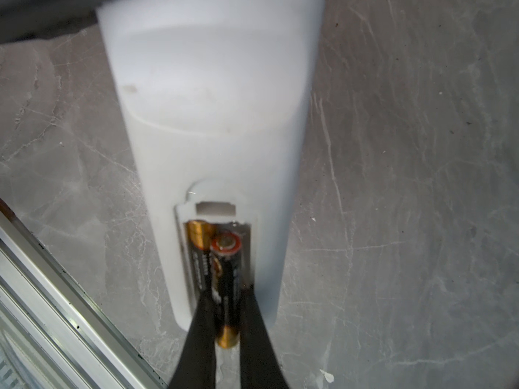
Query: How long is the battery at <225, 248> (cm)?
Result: 4.1 centimetres
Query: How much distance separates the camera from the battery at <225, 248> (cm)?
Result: 7.8 centimetres
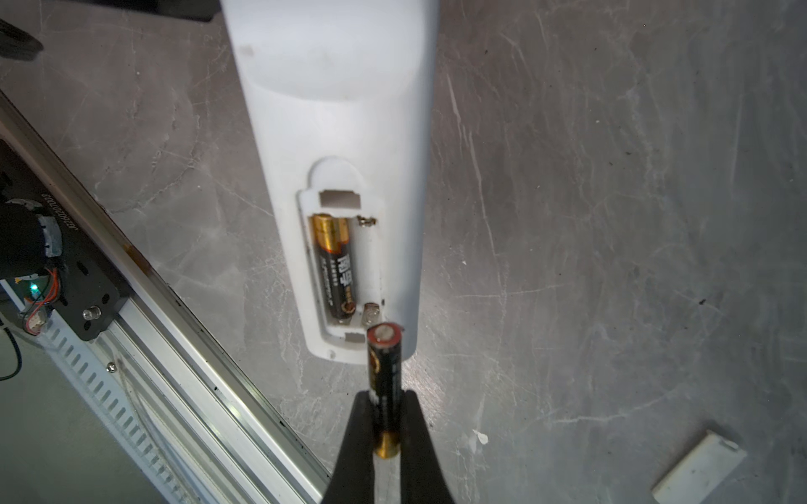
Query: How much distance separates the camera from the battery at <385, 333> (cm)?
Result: 8.1 centimetres
